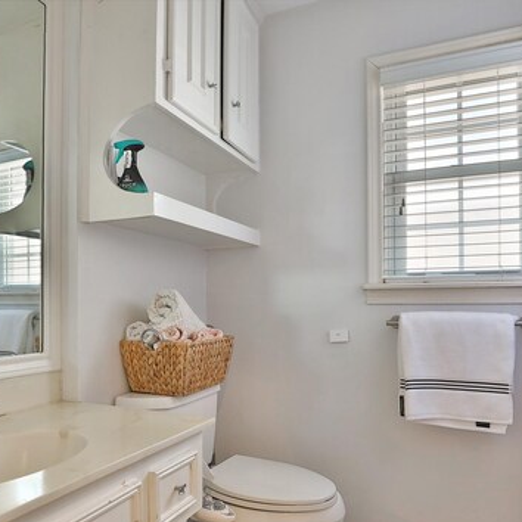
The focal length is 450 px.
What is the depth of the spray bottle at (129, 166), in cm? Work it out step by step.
Endpoints: (128, 139), (131, 192)
Physical size ≈ 17.1 cm
Size in pixels = √((131 − 128)² + (192 − 139)²) = 53 px
Distance from the camera = focal length × physical size / size in pixels = 450 × 17.1 / 53 = 145.2 cm
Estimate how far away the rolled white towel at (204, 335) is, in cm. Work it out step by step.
Endpoints: (188, 337), (224, 333)
Physical size ≈ 13.2 cm
Size in pixels = √((224 − 188)² + (337 − 333)²) = 36 px
Distance from the camera = focal length × physical size / size in pixels = 450 × 13.2 / 36 = 165.0 cm
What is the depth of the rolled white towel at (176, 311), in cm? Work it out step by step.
Endpoints: (149, 322), (205, 323)
Physical size ≈ 19.7 cm
Size in pixels = √((205 − 149)² + (323 − 322)²) = 56 px
Distance from the camera = focal length × physical size / size in pixels = 450 × 19.7 / 56 = 158.3 cm
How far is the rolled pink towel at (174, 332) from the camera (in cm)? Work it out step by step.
Endpoints: (160, 336), (188, 332)
Physical size ≈ 9.6 cm
Size in pixels = √((188 − 160)² + (336 − 332)²) = 28 px
Distance from the camera = focal length × physical size / size in pixels = 450 × 9.6 / 28 = 154.3 cm
